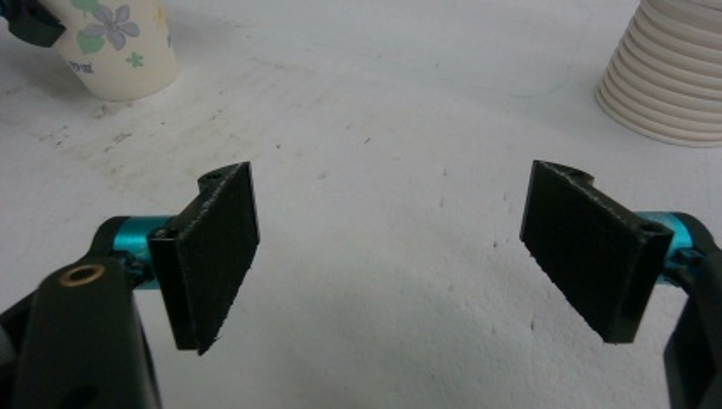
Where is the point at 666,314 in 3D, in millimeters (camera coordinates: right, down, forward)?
(104, 37, 124)

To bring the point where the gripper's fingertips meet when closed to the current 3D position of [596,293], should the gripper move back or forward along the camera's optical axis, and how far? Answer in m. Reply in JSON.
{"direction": "back", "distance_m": 0.032}

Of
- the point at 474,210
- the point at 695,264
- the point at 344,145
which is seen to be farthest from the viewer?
the point at 344,145

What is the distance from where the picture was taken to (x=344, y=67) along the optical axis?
0.234 m

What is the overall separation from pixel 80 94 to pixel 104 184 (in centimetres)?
9.2

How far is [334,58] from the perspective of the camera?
0.242 m

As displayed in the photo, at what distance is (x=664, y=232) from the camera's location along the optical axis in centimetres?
6.8

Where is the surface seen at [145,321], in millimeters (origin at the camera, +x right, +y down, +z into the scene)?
(-70, 38, 120)

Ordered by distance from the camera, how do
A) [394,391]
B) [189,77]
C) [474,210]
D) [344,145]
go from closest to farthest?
1. [394,391]
2. [474,210]
3. [344,145]
4. [189,77]

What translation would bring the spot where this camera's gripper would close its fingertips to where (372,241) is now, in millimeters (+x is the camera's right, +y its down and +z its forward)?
(-4, 8, 33)

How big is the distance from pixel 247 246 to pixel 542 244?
0.080m

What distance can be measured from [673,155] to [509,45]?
0.405ft

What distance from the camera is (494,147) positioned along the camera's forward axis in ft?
0.597

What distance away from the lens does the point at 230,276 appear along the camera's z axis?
8.9cm

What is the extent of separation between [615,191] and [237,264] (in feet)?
0.527

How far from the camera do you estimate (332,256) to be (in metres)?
0.141

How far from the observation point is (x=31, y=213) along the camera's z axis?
15.5 cm

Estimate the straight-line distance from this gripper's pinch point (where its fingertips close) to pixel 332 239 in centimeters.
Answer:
4.0

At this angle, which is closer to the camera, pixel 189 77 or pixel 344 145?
pixel 344 145

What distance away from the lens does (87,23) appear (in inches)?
6.99

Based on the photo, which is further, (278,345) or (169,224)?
(278,345)

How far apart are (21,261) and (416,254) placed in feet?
0.490

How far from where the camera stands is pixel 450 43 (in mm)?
254

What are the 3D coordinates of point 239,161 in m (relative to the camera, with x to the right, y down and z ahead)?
(-0.057, -0.020, 0.175)

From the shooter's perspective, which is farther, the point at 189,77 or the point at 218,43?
the point at 218,43

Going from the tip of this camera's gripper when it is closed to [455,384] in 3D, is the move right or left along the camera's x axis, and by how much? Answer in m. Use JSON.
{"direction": "right", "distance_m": 0.020}

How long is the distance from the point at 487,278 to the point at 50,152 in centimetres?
21.2
